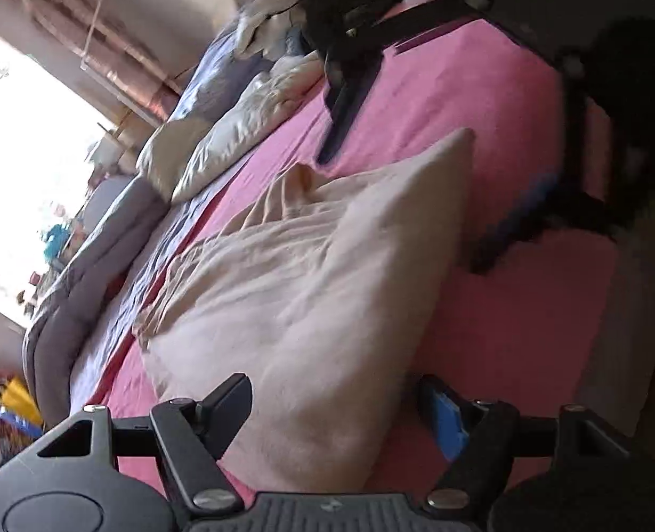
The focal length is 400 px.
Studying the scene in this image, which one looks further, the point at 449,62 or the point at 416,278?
the point at 449,62

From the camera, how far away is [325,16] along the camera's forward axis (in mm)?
110

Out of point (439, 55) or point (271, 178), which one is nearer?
point (439, 55)

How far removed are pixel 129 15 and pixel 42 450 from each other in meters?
3.040

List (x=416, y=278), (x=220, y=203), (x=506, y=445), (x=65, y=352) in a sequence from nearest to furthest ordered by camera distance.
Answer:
(x=506, y=445), (x=416, y=278), (x=220, y=203), (x=65, y=352)

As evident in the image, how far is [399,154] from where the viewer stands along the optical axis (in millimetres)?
261

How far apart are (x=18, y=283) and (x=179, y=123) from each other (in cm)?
238.0

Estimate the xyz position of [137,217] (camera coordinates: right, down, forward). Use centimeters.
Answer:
(-56.1, -14.9, 108.4)

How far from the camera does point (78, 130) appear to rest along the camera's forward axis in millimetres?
2491

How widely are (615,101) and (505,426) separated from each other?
96 mm

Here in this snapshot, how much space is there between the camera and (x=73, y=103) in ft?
7.300

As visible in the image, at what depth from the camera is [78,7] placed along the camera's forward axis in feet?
6.006

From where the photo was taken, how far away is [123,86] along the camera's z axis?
2093 millimetres

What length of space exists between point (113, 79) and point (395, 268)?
2632 mm

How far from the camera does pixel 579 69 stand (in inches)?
3.46

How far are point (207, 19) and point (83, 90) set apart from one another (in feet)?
3.046

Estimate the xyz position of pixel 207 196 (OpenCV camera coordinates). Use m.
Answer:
(-0.254, -0.148, 0.812)

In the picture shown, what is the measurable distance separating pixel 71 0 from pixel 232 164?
7.892 ft

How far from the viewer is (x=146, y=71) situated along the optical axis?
83.91 inches

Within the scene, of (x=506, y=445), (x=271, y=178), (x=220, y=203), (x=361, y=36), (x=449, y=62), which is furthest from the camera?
(x=220, y=203)

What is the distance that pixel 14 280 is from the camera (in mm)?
2391

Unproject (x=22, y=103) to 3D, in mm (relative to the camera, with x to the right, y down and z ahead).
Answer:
(-2342, -1294, 2205)

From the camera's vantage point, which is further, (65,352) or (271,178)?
(65,352)
